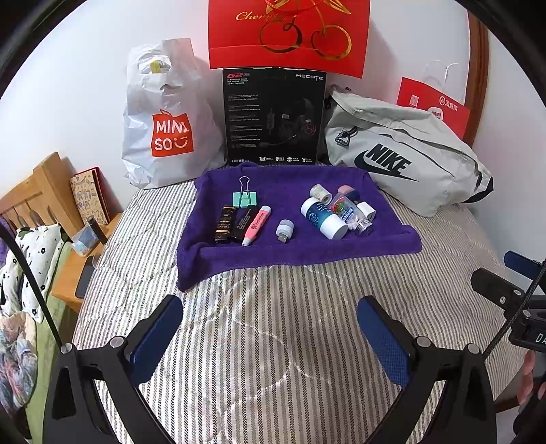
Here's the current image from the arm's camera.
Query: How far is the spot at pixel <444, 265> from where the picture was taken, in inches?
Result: About 11.0 inches.
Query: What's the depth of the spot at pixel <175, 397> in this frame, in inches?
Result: That's 6.3 inches.
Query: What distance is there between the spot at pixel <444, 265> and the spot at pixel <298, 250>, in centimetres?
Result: They're about 28.0 centimetres apart.
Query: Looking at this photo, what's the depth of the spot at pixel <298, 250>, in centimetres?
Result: 26.7 centimetres, roughly.
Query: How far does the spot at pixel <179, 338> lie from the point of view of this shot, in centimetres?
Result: Roughly 21.1 centimetres from the viewpoint.
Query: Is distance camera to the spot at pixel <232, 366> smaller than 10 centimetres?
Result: No.
